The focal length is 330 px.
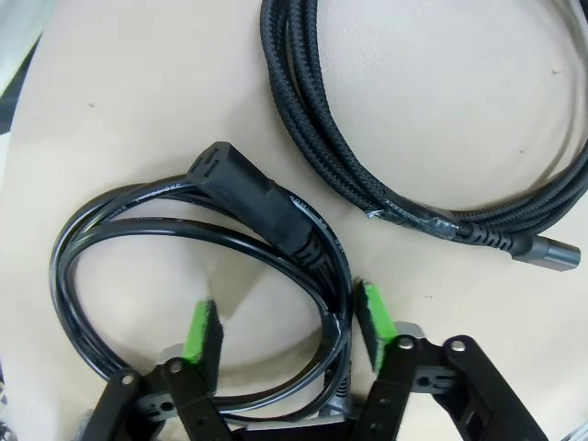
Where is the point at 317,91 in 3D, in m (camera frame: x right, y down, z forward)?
(0.008, -0.045, 0.105)

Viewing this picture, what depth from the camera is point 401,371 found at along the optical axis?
8.9 centimetres

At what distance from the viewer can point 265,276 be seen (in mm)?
148

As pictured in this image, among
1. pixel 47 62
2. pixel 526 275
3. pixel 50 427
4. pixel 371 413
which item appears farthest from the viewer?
pixel 50 427

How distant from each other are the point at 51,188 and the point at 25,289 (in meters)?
0.082

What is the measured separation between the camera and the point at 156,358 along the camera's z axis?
0.173 meters

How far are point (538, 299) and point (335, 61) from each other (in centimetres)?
17.3

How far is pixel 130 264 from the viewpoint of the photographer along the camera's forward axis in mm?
147

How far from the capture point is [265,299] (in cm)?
15.4

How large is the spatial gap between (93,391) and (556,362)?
351 millimetres

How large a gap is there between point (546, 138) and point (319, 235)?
117mm

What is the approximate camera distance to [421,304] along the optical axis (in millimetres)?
156

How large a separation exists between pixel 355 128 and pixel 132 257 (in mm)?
116

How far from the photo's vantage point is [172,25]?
105 millimetres

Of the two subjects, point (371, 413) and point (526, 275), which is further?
point (526, 275)

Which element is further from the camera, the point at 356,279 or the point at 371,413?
the point at 356,279

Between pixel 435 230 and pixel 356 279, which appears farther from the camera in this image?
pixel 356 279

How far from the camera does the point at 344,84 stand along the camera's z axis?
11.6 centimetres

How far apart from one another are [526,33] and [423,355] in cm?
14.0

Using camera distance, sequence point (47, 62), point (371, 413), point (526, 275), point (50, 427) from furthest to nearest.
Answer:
point (50, 427) > point (526, 275) > point (47, 62) > point (371, 413)

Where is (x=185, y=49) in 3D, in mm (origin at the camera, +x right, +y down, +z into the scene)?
(-41, -67, 109)

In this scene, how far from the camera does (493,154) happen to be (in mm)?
125

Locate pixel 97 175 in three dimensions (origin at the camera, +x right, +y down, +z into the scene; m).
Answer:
(-0.087, -0.022, 0.129)
